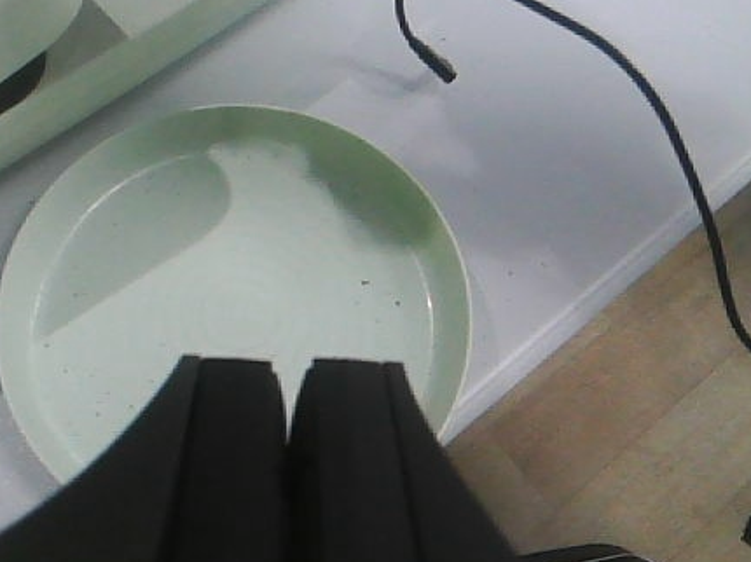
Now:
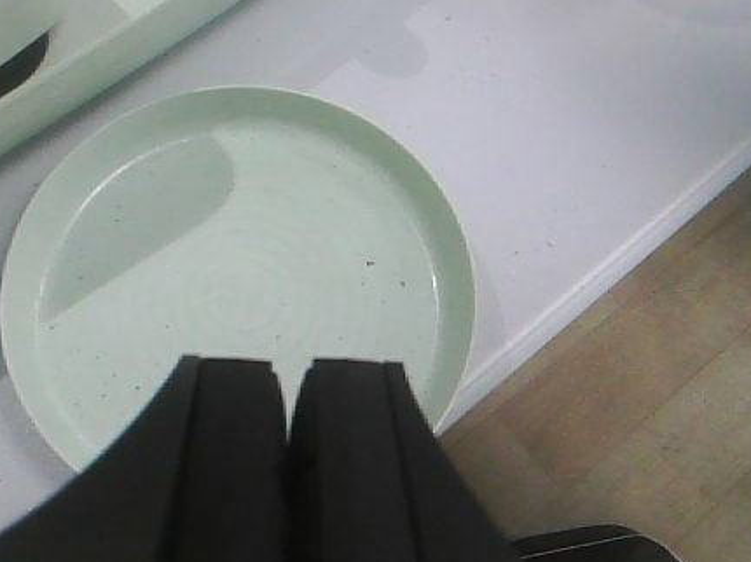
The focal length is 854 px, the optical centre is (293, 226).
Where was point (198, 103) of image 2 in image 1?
[194, 122]
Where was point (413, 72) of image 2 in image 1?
[408, 92]
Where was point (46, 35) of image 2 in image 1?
[45, 53]
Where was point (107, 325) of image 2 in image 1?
[102, 343]
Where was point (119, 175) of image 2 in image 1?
[115, 192]
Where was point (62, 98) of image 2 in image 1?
[59, 116]
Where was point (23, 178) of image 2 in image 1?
[19, 195]
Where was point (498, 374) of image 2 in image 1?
[492, 393]
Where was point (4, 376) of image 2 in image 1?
out of view
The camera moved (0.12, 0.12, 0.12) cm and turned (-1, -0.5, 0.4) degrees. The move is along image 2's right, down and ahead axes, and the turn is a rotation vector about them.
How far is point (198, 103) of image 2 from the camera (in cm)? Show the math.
Match in image 1: (194, 122)
Lens distortion: small
Without the rotation = (194, 122) rotated by (1, 0.5, -0.4) degrees = (201, 108)
Shift in y = 108 - 103 = 5 px, too small to triangulate
Estimated depth ≈ 37.0 cm
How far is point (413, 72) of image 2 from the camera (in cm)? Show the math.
Match in image 1: (408, 92)
Lens distortion: small
Without the rotation = (408, 92) rotated by (1, 0.5, -0.4) degrees = (415, 76)
Shift in y = 76 - 72 = 4 px, too small to triangulate
Estimated depth ≈ 40.7 cm
